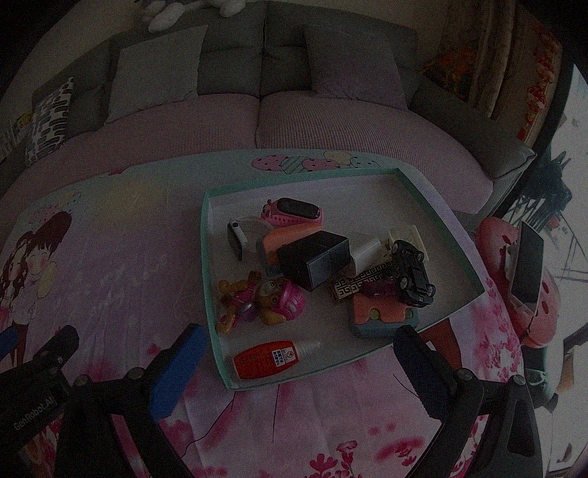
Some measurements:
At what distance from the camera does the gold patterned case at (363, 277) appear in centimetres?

approx. 21.8 centimeters

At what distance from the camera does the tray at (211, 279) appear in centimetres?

approx. 21.9 centimeters

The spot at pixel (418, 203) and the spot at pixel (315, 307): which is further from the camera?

the spot at pixel (418, 203)

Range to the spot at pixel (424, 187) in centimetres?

approx. 36.3 centimeters

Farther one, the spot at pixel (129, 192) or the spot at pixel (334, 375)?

the spot at pixel (129, 192)

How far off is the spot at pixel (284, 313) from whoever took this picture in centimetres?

approx. 18.3 centimeters

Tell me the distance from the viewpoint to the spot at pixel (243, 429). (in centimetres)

approx. 14.8 centimeters

